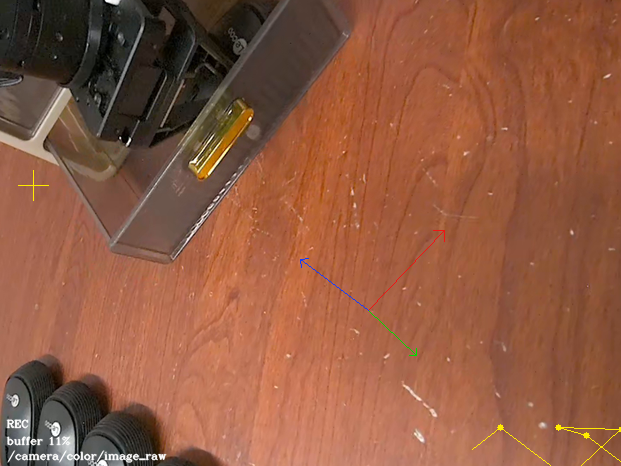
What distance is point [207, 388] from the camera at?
11.4 in
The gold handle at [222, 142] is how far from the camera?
11.5 in
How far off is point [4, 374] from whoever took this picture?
15.8 in
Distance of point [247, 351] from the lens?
11.2 in
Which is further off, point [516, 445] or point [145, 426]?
point [145, 426]
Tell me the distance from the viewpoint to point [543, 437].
8.5 in
